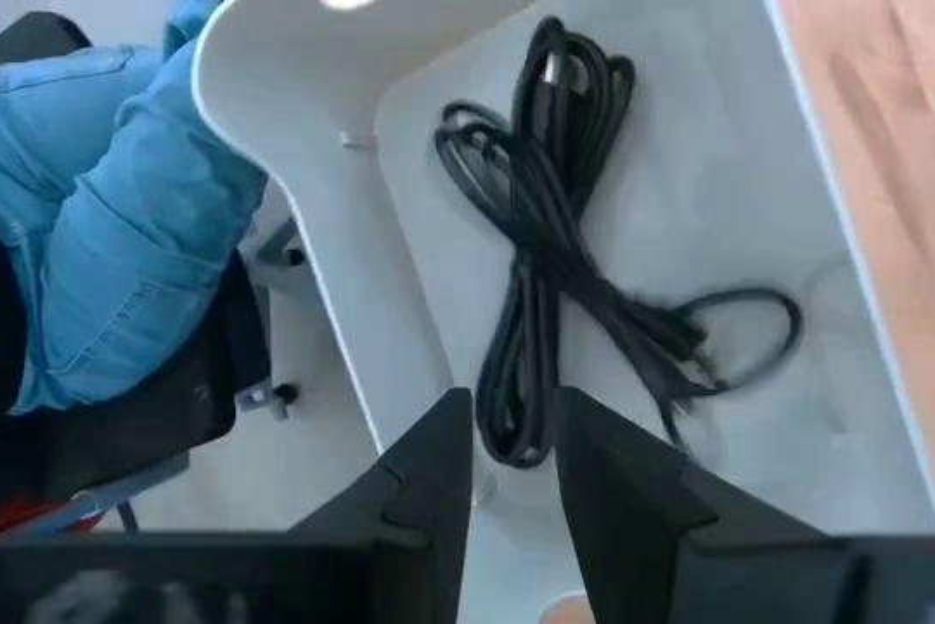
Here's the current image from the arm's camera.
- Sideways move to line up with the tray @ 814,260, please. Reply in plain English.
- 97 mm to the right to line up with the tray @ 814,260.
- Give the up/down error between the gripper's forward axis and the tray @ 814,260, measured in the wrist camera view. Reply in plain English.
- Nudge it 10 mm up.
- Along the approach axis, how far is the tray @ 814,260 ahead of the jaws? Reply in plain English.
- 72 mm from the fingertips.
